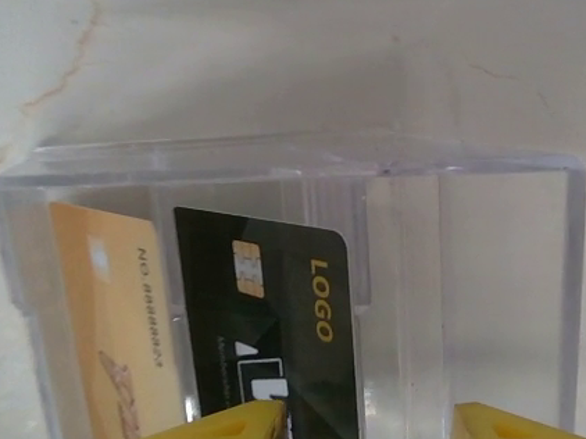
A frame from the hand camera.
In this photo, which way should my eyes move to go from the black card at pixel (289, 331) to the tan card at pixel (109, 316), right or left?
Left.
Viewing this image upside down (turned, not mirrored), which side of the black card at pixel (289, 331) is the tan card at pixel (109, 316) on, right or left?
Right.
